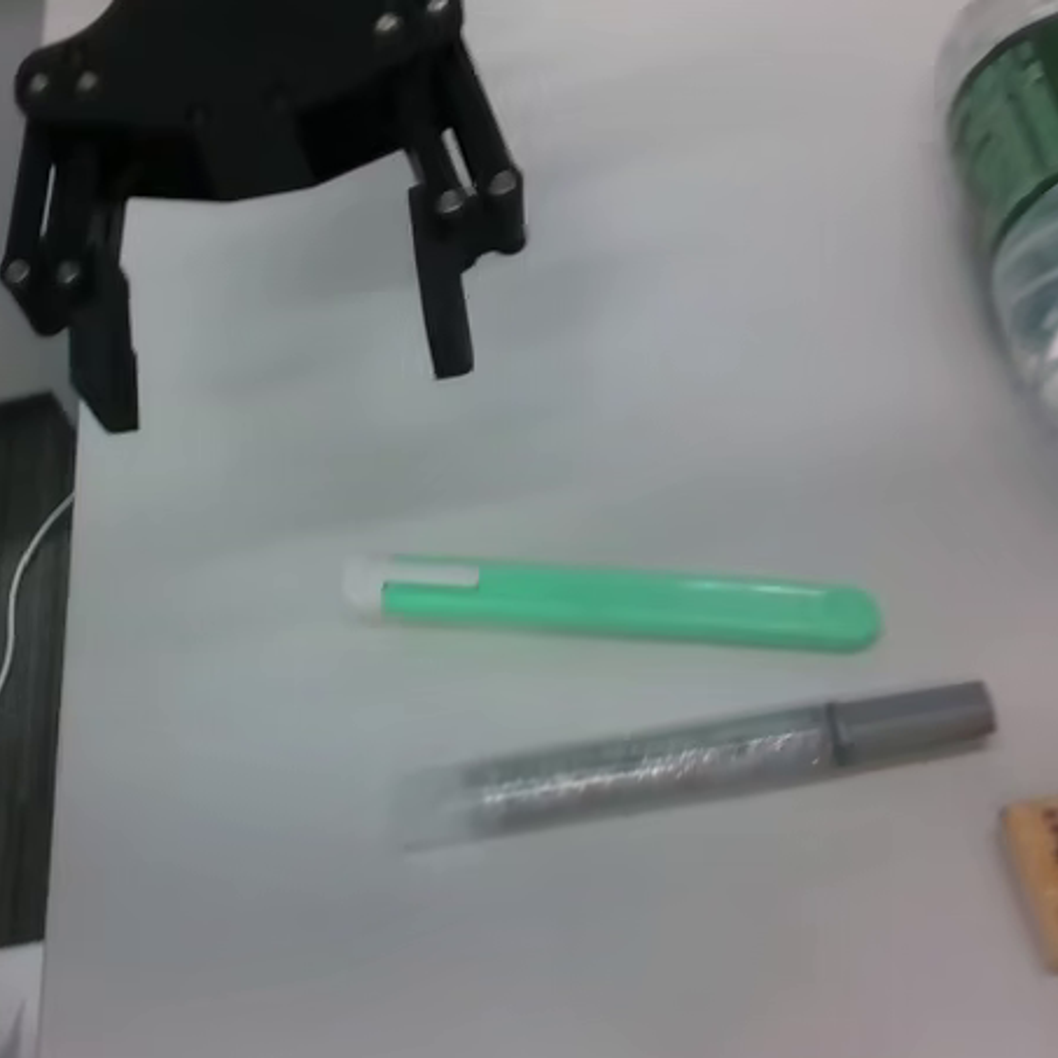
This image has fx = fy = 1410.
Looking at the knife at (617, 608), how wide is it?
1.7 cm
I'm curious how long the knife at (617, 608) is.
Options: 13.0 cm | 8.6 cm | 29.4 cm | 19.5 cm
13.0 cm
